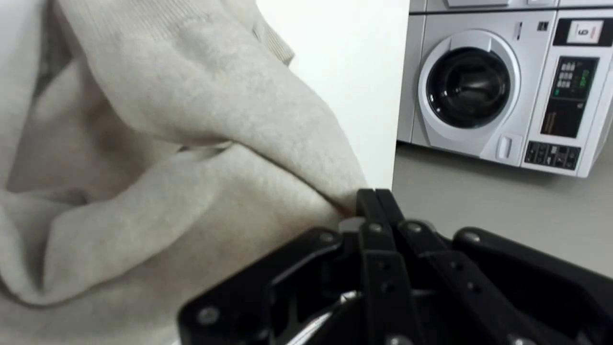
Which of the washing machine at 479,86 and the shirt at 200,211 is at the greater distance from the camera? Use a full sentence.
Given the washing machine at 479,86 and the shirt at 200,211, the farther one from the lens is the washing machine.
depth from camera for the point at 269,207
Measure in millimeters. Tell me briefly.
The camera is separated from the point at 269,207 by 158mm.
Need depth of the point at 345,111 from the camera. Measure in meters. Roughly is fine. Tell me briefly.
Measured from the camera, the point at 345,111 is 0.51m away.
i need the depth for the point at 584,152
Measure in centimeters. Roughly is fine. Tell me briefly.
The depth of the point at 584,152 is 151cm.
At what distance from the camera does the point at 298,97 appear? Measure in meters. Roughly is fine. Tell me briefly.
The point at 298,97 sits 0.17m from the camera.
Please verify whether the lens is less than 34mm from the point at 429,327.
no
